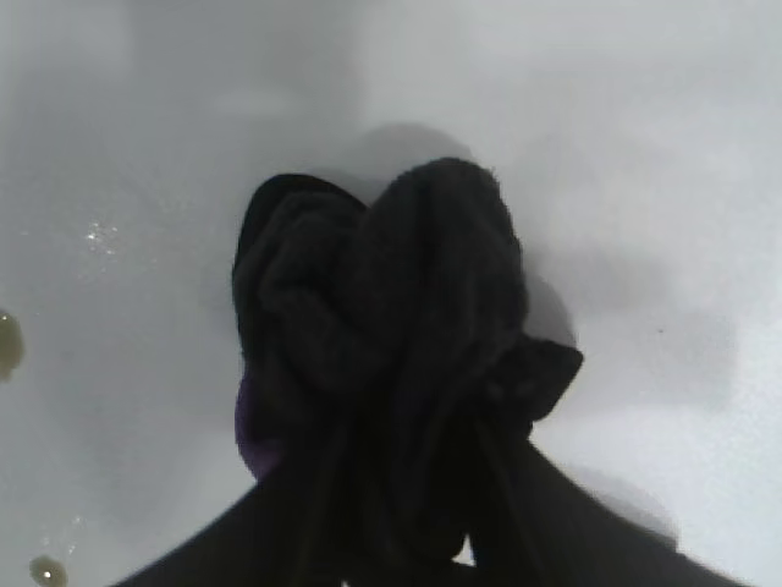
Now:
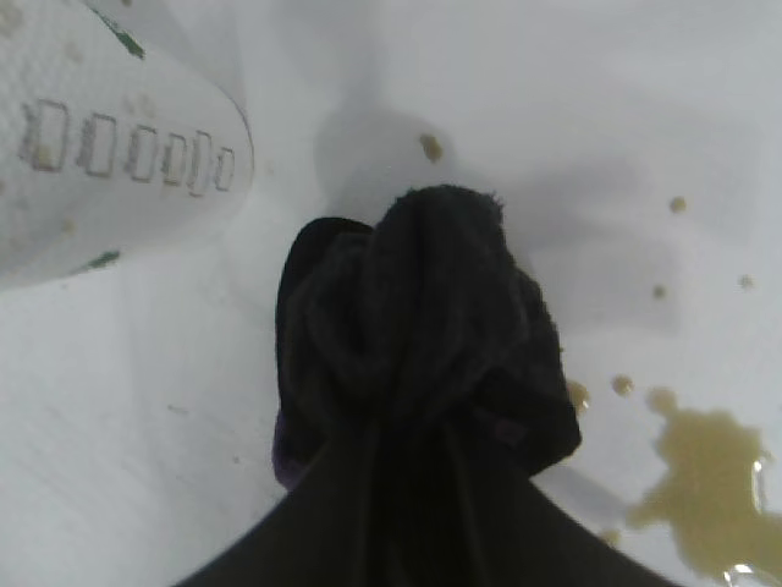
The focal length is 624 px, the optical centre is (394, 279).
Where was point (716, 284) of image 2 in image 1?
out of view
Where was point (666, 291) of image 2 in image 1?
out of view
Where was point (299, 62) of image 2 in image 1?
out of view
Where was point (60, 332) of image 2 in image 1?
out of view
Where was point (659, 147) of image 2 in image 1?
out of view
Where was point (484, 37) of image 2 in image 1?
out of view
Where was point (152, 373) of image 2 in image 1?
out of view
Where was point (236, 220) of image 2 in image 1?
out of view
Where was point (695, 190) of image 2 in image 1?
out of view
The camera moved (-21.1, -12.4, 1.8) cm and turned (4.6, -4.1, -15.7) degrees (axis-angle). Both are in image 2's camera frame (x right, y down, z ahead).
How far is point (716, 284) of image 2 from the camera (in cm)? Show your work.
Match in image 1: out of view, so can't triangulate
Depth ≈ 16.9 cm
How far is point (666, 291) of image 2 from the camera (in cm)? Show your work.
Match in image 1: out of view, so can't triangulate
Depth ≈ 17.2 cm
